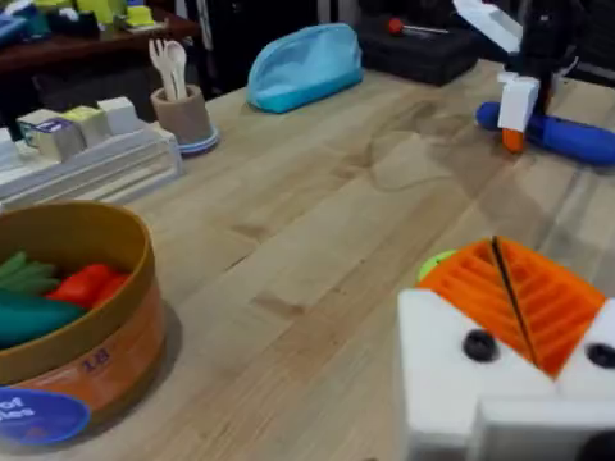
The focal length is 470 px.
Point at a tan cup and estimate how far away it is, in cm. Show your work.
Location: (181, 114)
Edge pixels: (159, 120), (205, 108)
Size in the image = √((205 − 159)² + (120 − 108)²) = 48 px
True size ≈ 5.5 cm
Distance = focal length × true size / size in the image = 470 × 5.5 / 48 = 53.9 cm
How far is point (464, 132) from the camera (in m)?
0.67
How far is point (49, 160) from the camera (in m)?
0.46
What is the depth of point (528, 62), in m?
0.57
